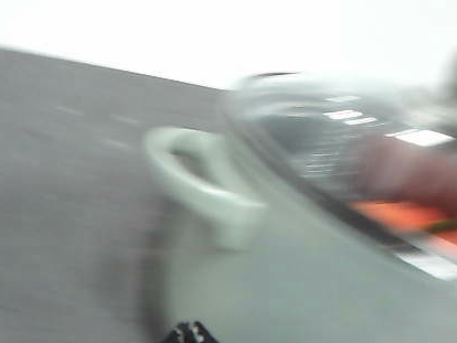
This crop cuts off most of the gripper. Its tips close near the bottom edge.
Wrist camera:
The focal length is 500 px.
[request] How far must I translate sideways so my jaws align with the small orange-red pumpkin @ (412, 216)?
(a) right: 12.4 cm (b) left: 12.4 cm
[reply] (a)
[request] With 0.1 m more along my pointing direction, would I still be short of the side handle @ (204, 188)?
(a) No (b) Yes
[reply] (a)
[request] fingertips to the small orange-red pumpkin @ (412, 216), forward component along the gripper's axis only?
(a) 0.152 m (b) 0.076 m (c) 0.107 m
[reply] (a)
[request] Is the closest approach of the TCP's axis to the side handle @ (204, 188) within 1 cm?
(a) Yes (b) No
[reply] (b)
